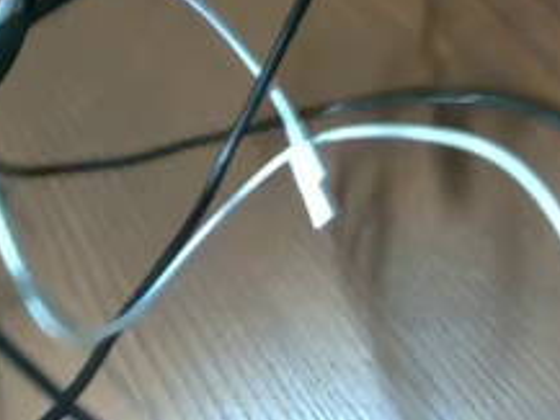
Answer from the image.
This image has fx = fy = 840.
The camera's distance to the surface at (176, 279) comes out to 348 millimeters.
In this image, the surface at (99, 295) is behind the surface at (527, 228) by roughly 79 millimeters.
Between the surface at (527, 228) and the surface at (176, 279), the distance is 141 millimeters.
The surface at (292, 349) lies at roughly 317 millimeters from the camera.
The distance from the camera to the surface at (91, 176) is 382 millimeters.
